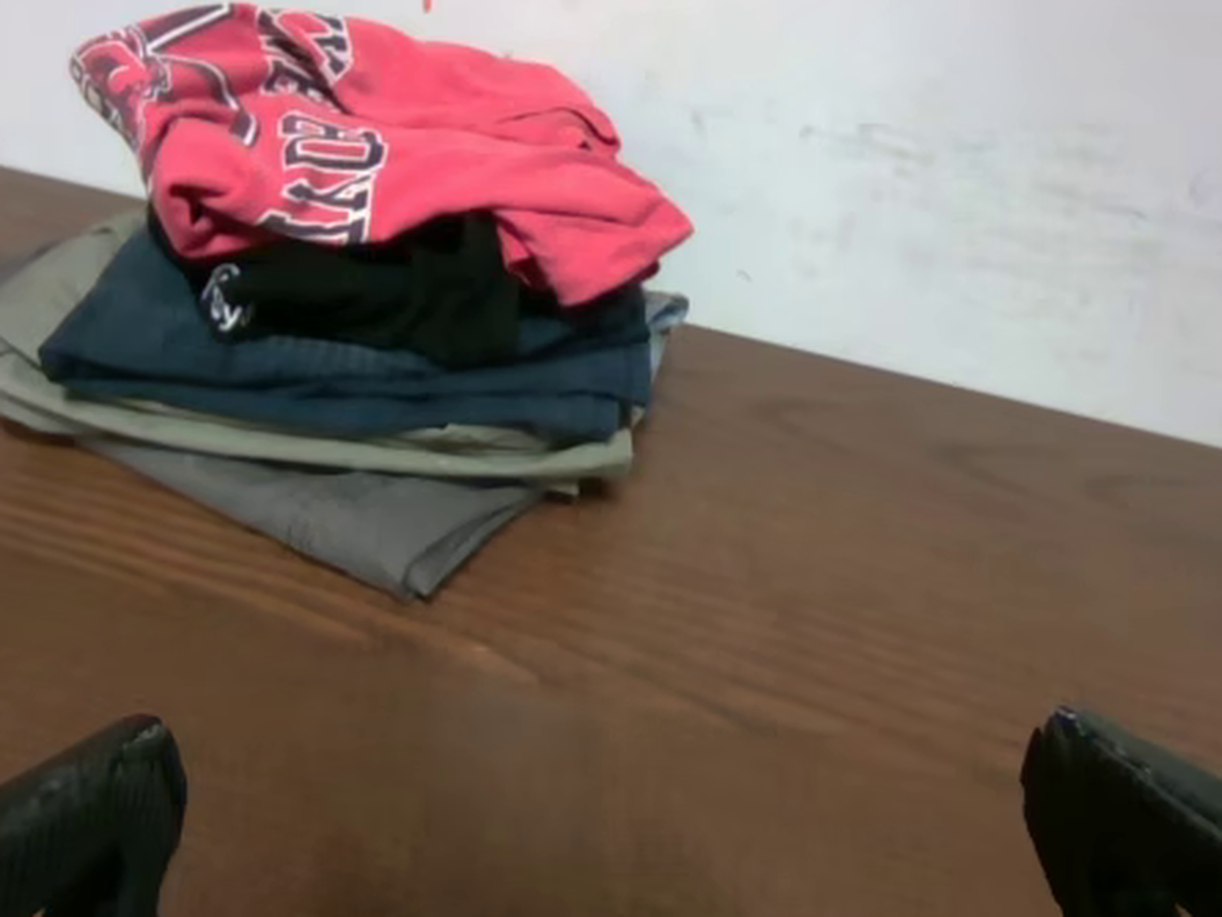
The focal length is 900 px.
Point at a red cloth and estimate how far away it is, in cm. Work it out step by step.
Pixel: (317, 127)
Opposite edges: (104, 116), (647, 182)
Apparent size = √((647 - 104)² + (182 - 116)²) = 547 px
True size ≈ 21.9 cm
Distance = focal length × true size / apparent size = 900 × 21.9 / 547 = 36.0 cm
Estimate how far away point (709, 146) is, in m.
0.549
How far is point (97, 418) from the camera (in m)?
0.348
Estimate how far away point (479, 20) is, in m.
0.532
